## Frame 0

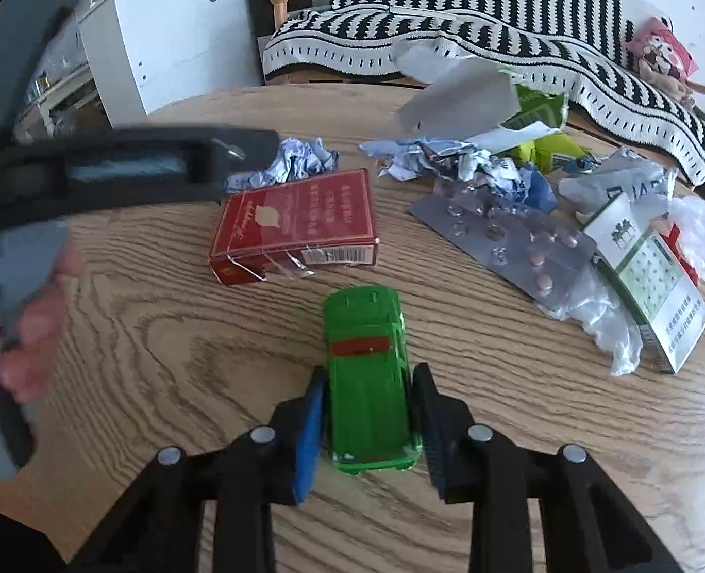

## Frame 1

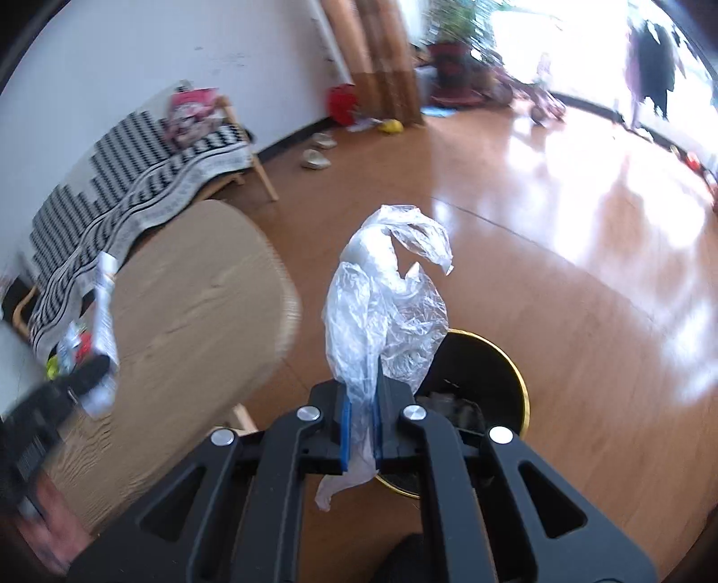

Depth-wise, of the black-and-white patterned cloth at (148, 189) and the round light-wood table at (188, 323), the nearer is the round light-wood table.
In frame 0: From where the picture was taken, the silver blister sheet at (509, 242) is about 16.5 cm away.
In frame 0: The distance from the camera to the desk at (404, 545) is 8.8 cm.
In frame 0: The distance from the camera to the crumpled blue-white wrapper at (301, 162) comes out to 17.9 cm.
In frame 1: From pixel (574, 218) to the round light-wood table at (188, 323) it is 118.0 cm.
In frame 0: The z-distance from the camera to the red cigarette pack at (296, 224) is 15.7 cm.
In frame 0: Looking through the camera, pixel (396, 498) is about 10.0 cm away.
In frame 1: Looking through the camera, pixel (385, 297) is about 12.3 cm away.
